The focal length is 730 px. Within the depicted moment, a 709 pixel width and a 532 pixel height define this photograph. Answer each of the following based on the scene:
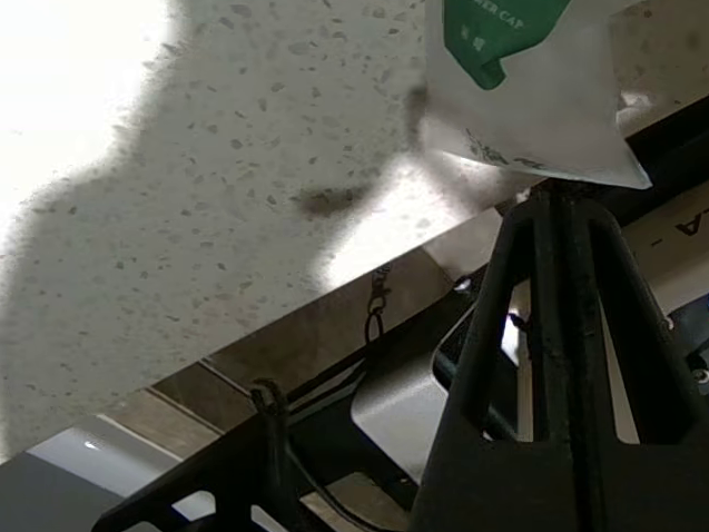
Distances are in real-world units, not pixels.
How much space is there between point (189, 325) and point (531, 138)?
6.12 inches

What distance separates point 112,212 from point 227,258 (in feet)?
0.12

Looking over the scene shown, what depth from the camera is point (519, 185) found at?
21.8cm

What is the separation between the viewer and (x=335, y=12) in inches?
7.37

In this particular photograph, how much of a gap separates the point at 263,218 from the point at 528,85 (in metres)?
0.11

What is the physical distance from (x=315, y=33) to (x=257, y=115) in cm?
3.1

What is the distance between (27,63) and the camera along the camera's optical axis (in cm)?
20.8

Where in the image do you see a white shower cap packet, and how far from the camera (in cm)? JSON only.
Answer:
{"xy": [542, 35], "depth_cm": 14.4}

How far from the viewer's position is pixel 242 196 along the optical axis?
23.1cm

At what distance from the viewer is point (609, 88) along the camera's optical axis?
0.17 meters

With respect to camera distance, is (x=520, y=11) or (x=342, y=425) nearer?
(x=520, y=11)

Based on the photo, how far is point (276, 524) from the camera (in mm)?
441

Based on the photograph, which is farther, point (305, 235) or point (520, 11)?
point (305, 235)

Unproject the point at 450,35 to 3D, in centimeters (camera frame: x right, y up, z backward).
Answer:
(2.2, 5.1, -15.9)

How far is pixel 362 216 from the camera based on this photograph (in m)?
0.23

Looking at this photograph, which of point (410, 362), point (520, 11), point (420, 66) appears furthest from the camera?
point (410, 362)

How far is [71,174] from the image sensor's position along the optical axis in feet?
0.76

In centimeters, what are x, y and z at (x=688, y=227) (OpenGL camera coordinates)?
(13.6, 1.6, -27.6)
